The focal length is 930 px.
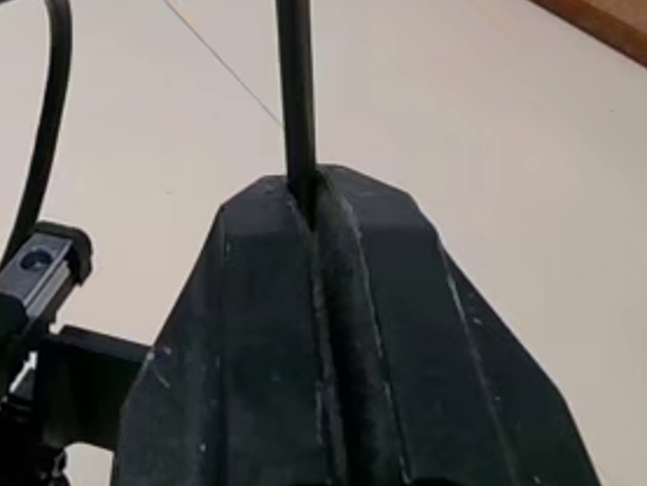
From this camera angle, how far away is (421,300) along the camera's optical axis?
0.242ft

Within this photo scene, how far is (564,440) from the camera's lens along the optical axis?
0.221 feet

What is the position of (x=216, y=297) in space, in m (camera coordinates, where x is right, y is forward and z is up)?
(-0.009, 0.074, -0.004)

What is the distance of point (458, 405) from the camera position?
0.219ft

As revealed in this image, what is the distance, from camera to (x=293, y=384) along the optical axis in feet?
0.218

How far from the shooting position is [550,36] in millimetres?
687

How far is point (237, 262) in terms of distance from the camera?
0.077m

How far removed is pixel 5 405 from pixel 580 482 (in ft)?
0.453

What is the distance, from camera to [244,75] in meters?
0.585

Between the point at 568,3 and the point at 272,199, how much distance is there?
672mm

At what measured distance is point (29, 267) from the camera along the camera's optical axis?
0.626 feet

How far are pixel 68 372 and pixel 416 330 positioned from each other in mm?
121

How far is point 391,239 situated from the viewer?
0.261 ft

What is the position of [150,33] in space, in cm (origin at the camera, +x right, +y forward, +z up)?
(-11.7, 61.5, 14.2)

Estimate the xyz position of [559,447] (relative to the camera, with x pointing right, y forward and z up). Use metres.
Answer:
(0.016, 0.067, -0.014)
